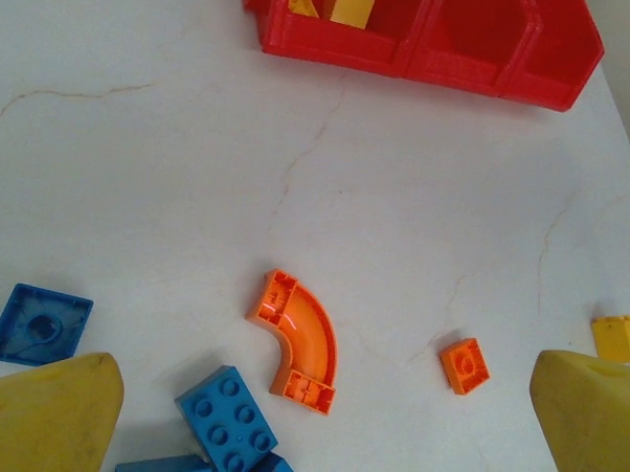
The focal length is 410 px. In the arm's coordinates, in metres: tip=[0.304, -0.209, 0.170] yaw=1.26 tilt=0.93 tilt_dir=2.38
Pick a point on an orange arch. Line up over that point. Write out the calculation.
Orange arch: pixel (287, 310)
Going straight down, the gripper lands at: (180, 372)
Offset right in the image ≈ 0.056 m
Offset up in the image ≈ 0.035 m
Image right, in the arm's axes = (cos(yaw), sin(yaw)) = (cos(1.26), sin(1.26)) = (0.306, 0.952)
Image up, in the arm's axes = (-sin(yaw), cos(yaw)) = (-0.952, 0.306)
Move = offset right × image right + offset up × image up = 0.056 × (0.306, 0.952) + 0.035 × (-0.952, 0.306) = (-0.016, 0.064) m
Target = tip + move = (0.304, -0.209) + (-0.016, 0.064) = (0.288, -0.145) m
Distance to move = √((-0.016)² + 0.064²) = 0.066 m
Lined up to begin with (within 0.02 m)? 0.066 ≥ 0.02, so no
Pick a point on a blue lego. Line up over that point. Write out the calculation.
Blue lego: pixel (38, 331)
Going straight down, the gripper lands at: (180, 372)
Offset right in the image ≈ -0.067 m
Offset up in the image ≈ 0.017 m
Image right, in the arm's axes = (cos(yaw), sin(yaw)) = (cos(1.26), sin(1.26)) = (0.306, 0.952)
Image up, in the arm's axes = (-sin(yaw), cos(yaw)) = (-0.952, 0.306)
Move = offset right × image right + offset up × image up = -0.067 × (0.306, 0.952) + 0.017 × (-0.952, 0.306) = (-0.037, -0.059) m
Target = tip + move = (0.304, -0.209) + (-0.037, -0.059) = (0.267, -0.268) m
Distance to move = √((-0.037)² + (-0.059)²) = 0.070 m
Lined up to begin with (within 0.02 m)? 0.070 ≥ 0.02, so no
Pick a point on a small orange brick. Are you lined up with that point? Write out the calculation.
Small orange brick: pixel (466, 367)
Going straight down, the gripper lands at: (180, 372)
Offset right in the image ≈ 0.207 m
Offset up in the image ≈ 0.002 m
Image right, in the arm's axes = (cos(yaw), sin(yaw)) = (cos(1.26), sin(1.26)) = (0.306, 0.952)
Image up, in the arm's axes = (-sin(yaw), cos(yaw)) = (-0.952, 0.306)
Move = offset right × image right + offset up × image up = 0.207 × (0.306, 0.952) + 0.002 × (-0.952, 0.306) = (0.061, 0.198) m
Target = tip + move = (0.304, -0.209) + (0.061, 0.198) = (0.365, -0.011) m
Distance to move = √(0.061² + 0.198²) = 0.207 m
Lined up (within 0.02 m)? 0.207 ≥ 0.02, so no
